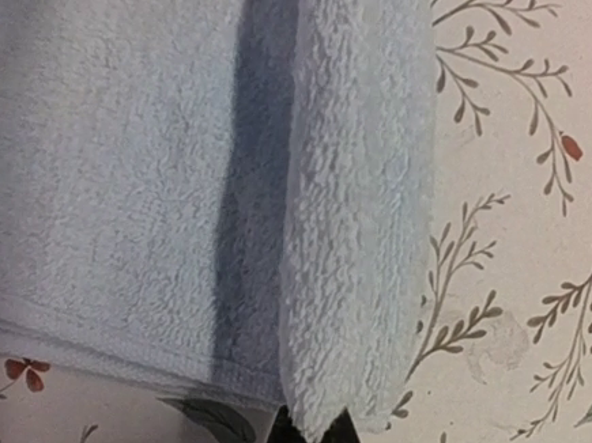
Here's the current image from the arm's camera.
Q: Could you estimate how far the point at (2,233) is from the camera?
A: 10.8 centimetres
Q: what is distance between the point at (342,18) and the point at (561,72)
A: 9.4 centimetres
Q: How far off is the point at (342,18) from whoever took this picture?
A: 10.9 centimetres
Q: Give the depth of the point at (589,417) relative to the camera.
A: 13.0 centimetres
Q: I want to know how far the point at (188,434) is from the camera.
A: 11.3 centimetres
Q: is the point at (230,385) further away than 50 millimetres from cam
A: yes
